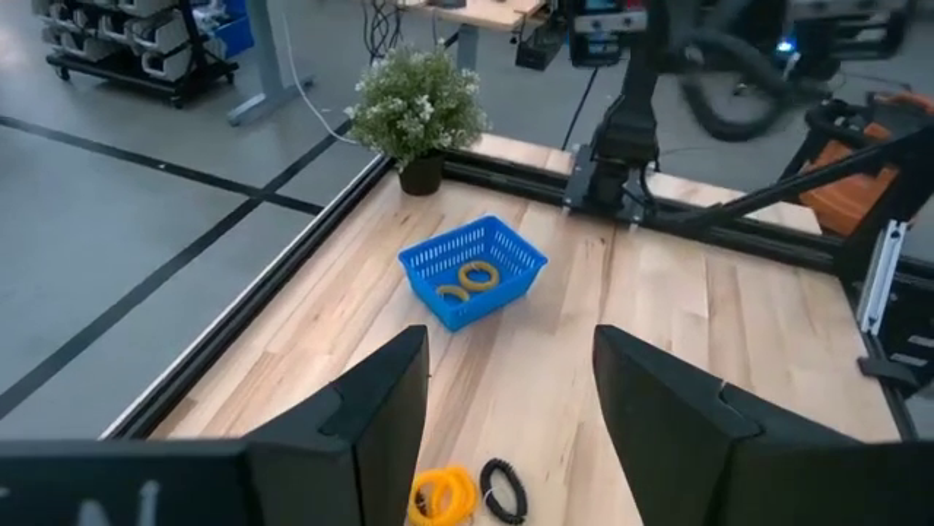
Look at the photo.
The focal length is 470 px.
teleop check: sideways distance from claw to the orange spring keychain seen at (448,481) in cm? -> 3.1 left
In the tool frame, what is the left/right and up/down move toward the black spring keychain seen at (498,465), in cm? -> 1.5 right; 27.5 down
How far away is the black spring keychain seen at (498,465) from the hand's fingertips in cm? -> 37.9
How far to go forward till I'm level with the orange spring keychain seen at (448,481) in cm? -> 23.9
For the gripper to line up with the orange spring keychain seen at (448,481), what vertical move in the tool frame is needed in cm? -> 27.3 down
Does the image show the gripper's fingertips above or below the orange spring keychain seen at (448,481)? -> above
